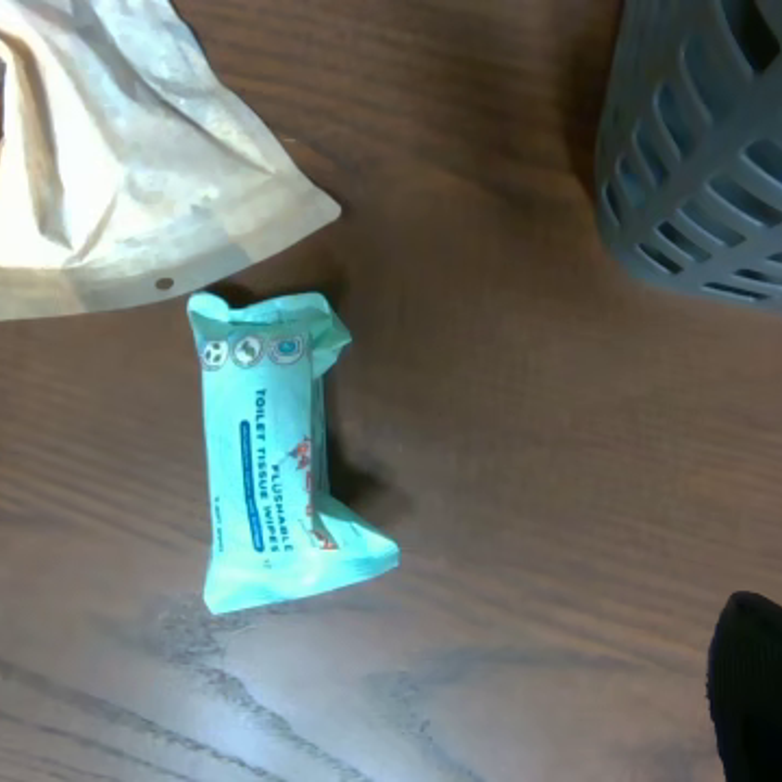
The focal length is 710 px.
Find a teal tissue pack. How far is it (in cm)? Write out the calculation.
Position in the image: (281, 446)
Edges: (285, 296), (302, 597)
Apparent span = √((302 - 285)² + (597 - 296)²) = 301 px
Real span ≈ 11.8 cm
Depth = focal length × real span / apparent span = 710 × 11.8 / 301 = 27.8 cm
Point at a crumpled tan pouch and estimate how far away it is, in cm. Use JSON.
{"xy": [114, 172], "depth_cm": 28.7}
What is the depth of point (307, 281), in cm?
31.6
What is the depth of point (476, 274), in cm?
31.0
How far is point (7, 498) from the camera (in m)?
0.32
